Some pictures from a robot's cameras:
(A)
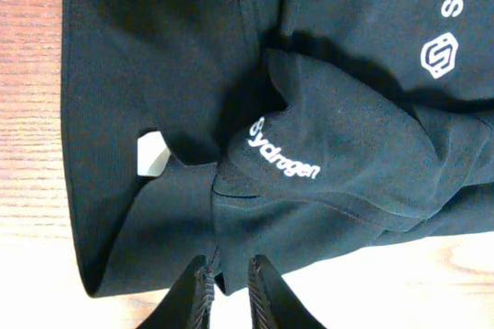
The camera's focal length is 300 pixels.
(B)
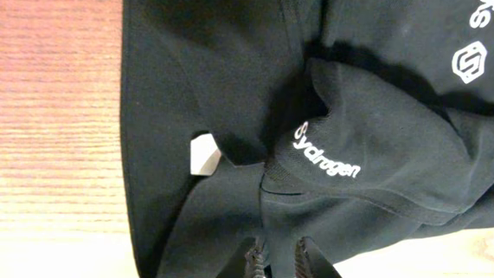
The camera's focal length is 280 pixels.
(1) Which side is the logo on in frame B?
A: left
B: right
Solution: B: right
